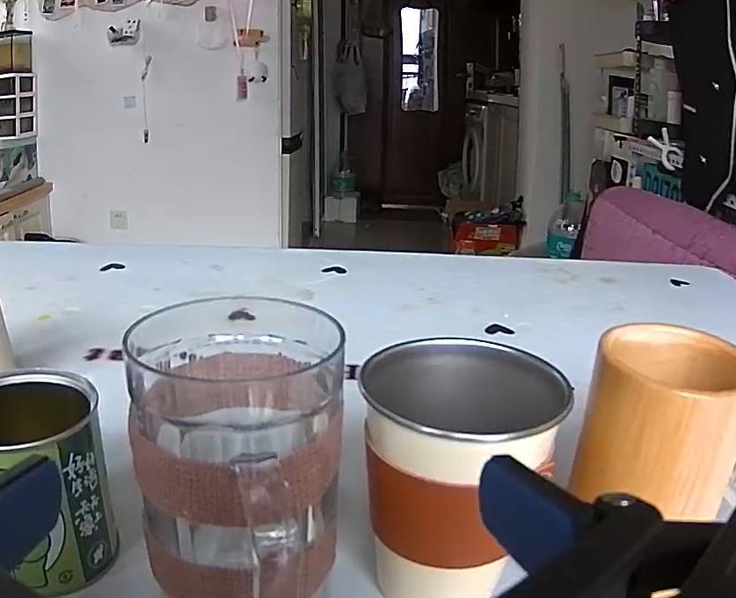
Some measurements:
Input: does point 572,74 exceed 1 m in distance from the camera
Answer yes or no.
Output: yes
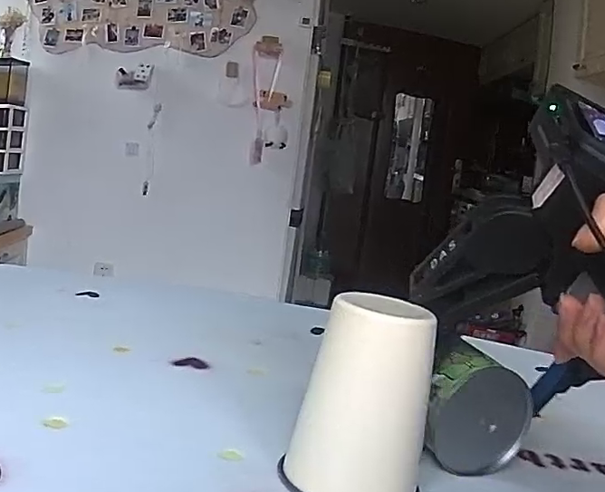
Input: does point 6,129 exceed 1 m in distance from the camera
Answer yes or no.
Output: yes
